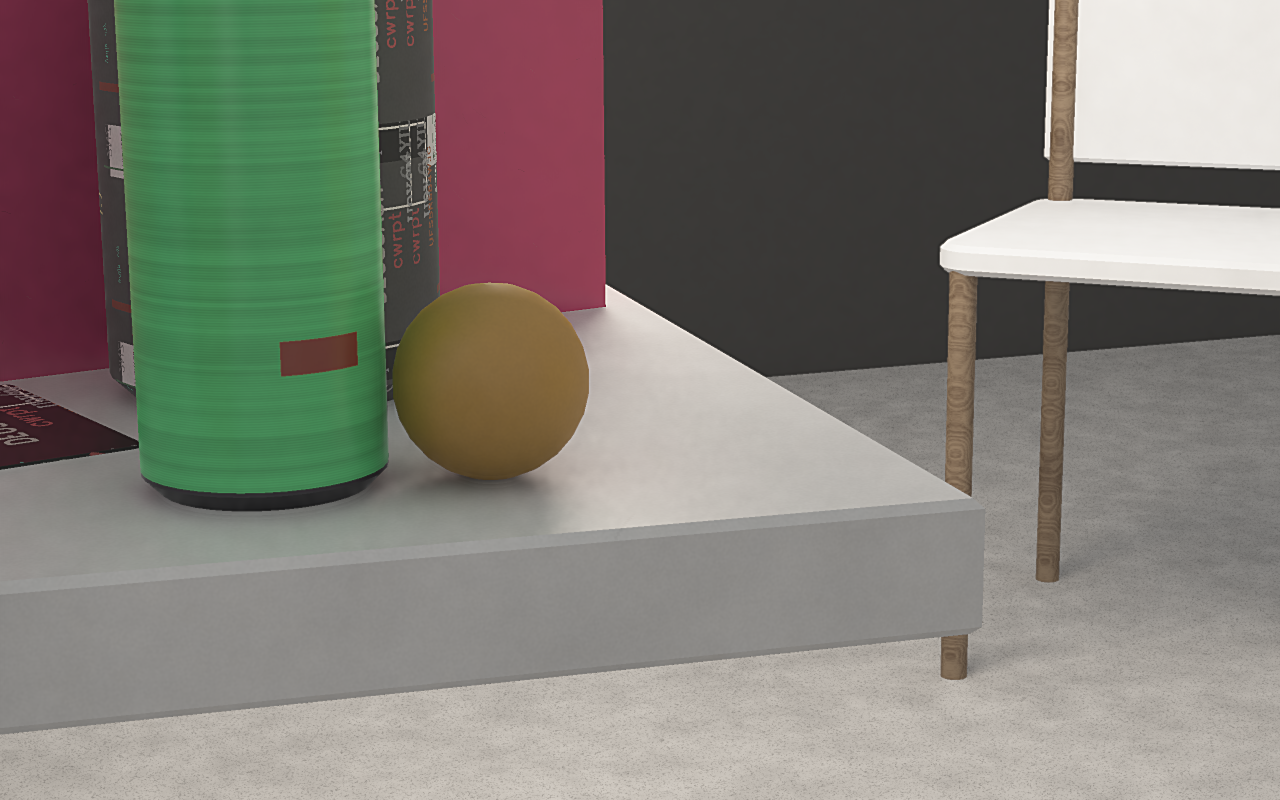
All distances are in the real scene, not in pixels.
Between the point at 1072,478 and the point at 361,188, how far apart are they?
2.791 metres

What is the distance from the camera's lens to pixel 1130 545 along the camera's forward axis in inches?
111.44

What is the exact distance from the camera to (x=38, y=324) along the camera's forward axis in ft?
1.954

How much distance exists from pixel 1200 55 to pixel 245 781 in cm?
130.7

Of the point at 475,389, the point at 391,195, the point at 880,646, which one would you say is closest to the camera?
the point at 475,389

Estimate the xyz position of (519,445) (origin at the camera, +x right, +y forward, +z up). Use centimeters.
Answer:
(-2.5, 47.0, -1.0)

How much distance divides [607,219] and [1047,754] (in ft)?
5.750

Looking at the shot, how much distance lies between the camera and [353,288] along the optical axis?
0.460 m

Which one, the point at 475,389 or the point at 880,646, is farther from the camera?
the point at 880,646

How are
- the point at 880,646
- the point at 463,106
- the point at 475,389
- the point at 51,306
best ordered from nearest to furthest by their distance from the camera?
the point at 475,389
the point at 51,306
the point at 463,106
the point at 880,646

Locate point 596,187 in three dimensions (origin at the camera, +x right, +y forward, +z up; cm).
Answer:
(-1.3, 68.8, 6.6)

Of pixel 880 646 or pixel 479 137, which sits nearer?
pixel 479 137

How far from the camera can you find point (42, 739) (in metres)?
2.190

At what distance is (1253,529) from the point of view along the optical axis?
2899 millimetres

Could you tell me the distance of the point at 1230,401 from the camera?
3.649m

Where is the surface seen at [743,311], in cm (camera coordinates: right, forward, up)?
(17.8, 382.3, 15.2)

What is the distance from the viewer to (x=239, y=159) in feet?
1.452

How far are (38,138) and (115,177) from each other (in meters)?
0.052

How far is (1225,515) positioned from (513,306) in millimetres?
2628

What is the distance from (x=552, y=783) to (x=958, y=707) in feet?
1.473

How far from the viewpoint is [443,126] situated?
654 mm

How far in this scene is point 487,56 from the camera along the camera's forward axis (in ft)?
2.161

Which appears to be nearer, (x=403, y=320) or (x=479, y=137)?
(x=403, y=320)
